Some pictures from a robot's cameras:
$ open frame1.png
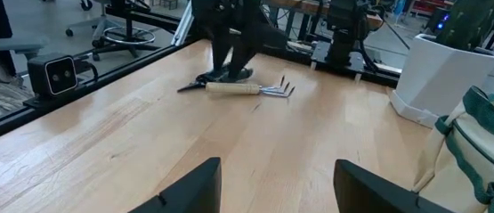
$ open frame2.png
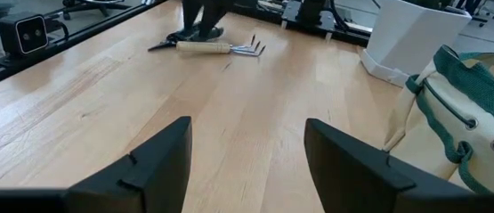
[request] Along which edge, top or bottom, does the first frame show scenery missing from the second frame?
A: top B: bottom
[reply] A: top
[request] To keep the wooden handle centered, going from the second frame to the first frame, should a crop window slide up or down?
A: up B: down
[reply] B: down
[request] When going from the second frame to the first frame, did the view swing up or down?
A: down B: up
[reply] B: up
